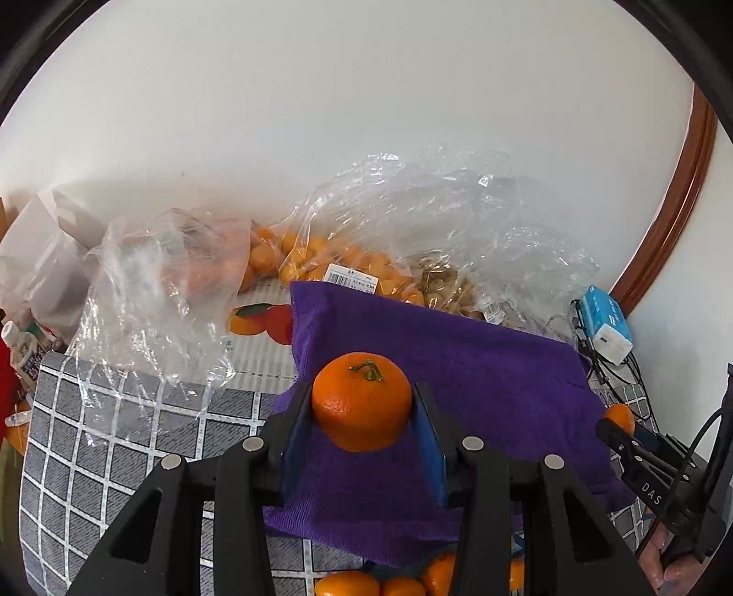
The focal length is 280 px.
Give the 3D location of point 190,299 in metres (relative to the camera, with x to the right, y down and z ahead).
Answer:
(-0.150, -0.016, 0.213)

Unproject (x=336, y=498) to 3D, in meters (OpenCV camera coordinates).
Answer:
(-0.018, 0.119, 0.159)

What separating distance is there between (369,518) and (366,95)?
0.394 metres

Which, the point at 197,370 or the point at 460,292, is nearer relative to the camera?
the point at 197,370

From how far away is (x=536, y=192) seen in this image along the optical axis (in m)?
0.327

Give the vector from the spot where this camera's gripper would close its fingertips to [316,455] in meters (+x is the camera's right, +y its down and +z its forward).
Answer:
(-0.032, 0.061, 0.049)

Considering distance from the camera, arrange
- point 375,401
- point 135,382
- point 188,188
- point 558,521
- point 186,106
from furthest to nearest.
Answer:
point 188,188 > point 186,106 > point 135,382 > point 375,401 > point 558,521

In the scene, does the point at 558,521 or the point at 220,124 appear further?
the point at 220,124

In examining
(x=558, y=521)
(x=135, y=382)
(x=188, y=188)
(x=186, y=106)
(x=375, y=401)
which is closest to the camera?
(x=558, y=521)

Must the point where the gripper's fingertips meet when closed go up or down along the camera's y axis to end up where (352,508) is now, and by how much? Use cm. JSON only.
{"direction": "down", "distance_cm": 9.1}

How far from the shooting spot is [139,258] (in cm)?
19.9

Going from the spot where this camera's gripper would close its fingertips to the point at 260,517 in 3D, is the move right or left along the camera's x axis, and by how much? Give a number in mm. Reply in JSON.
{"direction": "left", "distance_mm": 24}

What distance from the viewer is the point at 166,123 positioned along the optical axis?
0.228 m

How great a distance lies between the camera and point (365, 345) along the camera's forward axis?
26.5 cm

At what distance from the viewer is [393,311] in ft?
0.897

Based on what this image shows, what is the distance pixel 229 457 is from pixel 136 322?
0.686 feet

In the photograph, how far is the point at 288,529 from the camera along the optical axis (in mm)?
126

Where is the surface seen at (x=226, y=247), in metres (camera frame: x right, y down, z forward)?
(-0.138, -0.072, 0.256)

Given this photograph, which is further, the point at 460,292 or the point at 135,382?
the point at 460,292

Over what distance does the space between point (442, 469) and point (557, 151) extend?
43.7cm

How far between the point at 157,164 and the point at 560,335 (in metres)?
0.635

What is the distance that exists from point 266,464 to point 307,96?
0.341 m

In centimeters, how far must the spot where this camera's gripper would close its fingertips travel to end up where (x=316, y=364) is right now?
9.2

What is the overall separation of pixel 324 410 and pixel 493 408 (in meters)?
0.217

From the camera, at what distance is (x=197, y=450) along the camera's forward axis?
17.0cm

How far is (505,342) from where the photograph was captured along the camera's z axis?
11.49 inches

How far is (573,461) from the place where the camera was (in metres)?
0.214
